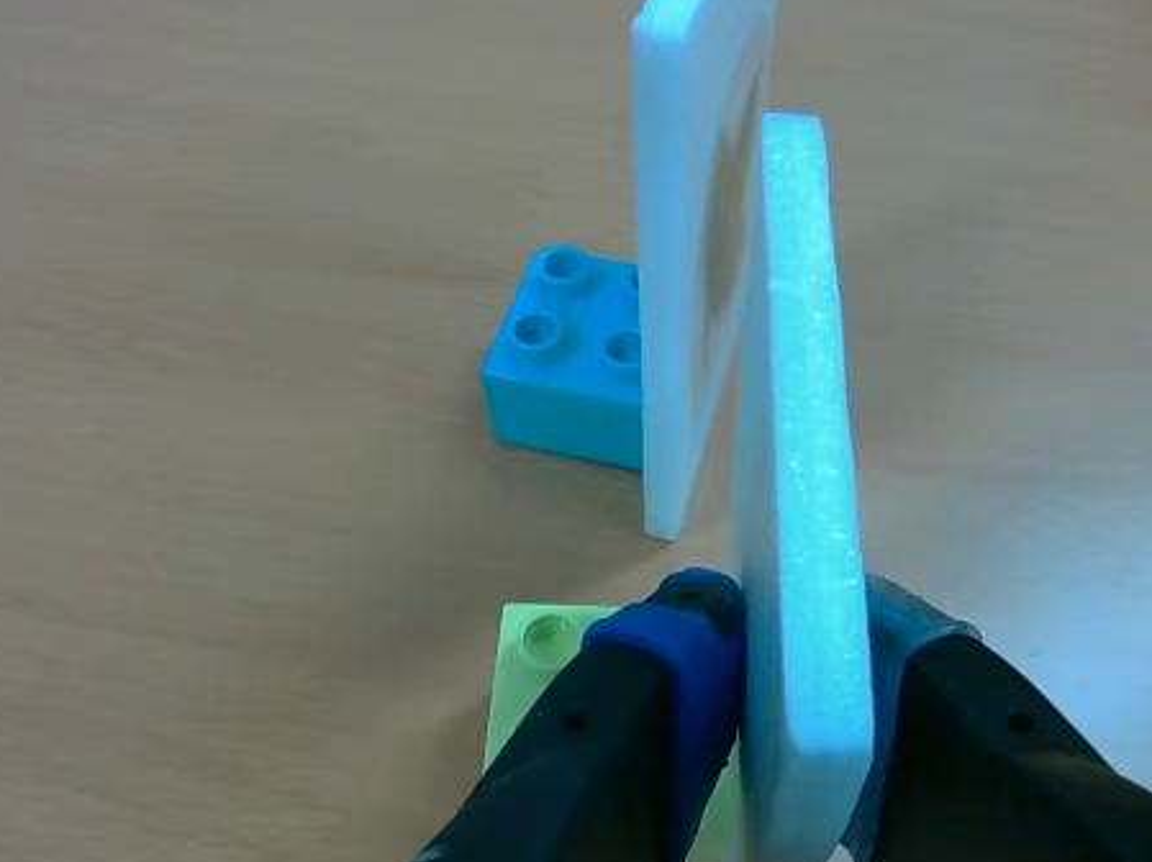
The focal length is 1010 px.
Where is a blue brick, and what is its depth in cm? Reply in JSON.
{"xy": [565, 363], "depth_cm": 16.3}
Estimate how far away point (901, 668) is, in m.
0.122
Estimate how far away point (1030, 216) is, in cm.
21.8
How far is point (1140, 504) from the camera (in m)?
0.183
